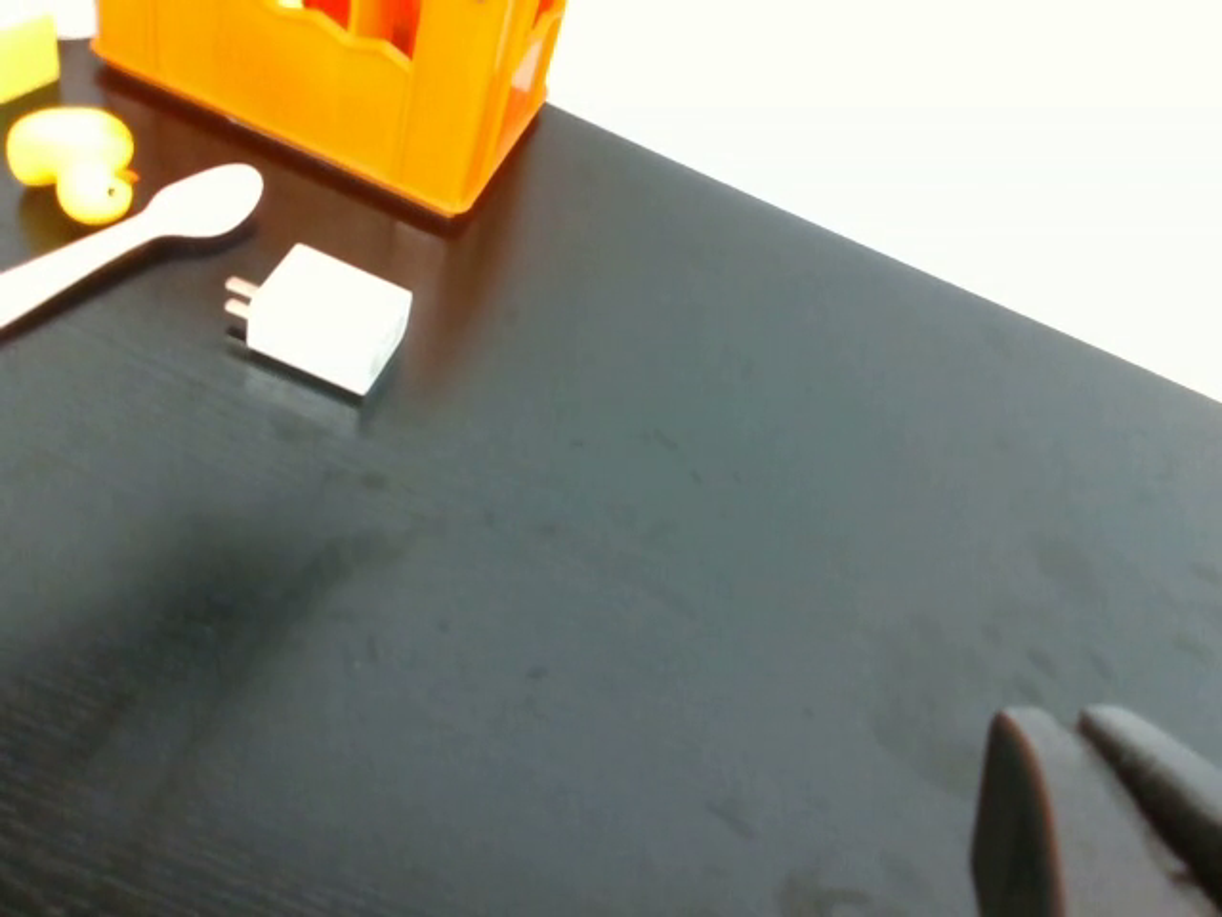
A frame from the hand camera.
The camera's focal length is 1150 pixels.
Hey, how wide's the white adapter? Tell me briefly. About 5.0 cm across.
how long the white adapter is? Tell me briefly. around 7.3 cm
